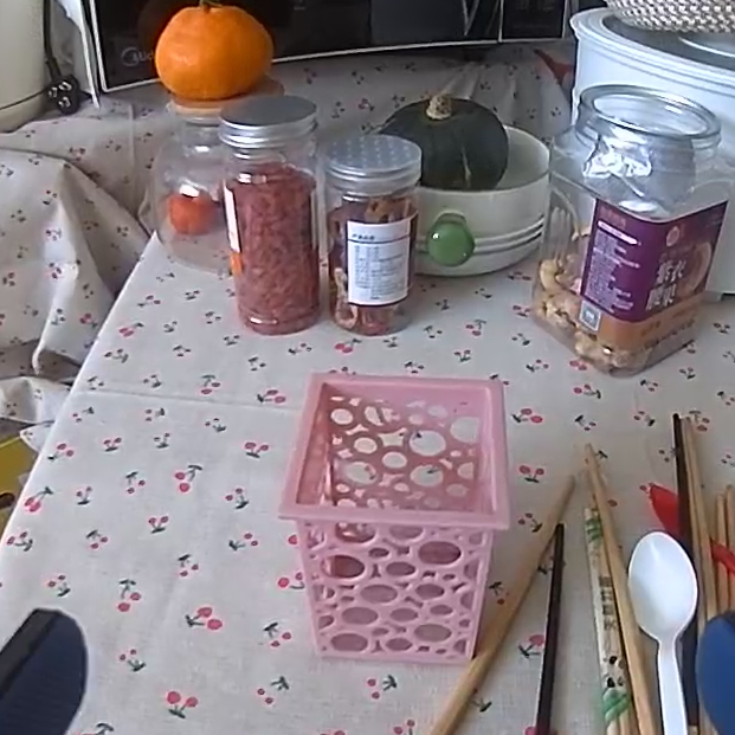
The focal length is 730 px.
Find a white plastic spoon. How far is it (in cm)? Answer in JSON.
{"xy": [659, 565], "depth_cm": 31.7}
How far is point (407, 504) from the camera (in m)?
0.326
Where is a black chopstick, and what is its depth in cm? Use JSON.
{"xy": [548, 671], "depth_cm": 29.3}
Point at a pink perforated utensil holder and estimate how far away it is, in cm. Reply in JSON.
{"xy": [384, 559], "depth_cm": 25.2}
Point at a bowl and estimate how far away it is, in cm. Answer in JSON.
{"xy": [469, 233], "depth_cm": 44.4}
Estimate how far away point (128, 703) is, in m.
0.279
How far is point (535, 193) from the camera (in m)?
0.486
